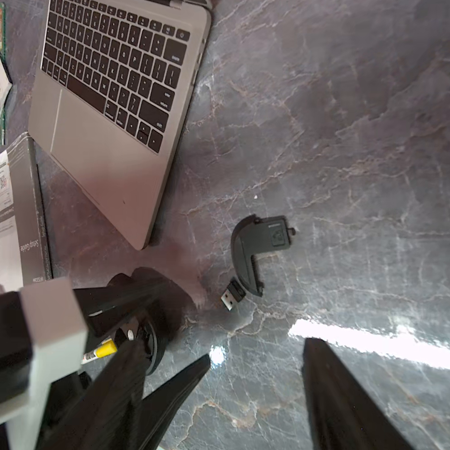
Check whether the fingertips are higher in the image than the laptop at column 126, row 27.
no
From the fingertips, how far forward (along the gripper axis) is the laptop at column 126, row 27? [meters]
approximately 0.271 meters
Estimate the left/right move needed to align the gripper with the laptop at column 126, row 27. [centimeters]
left 9.4 centimeters
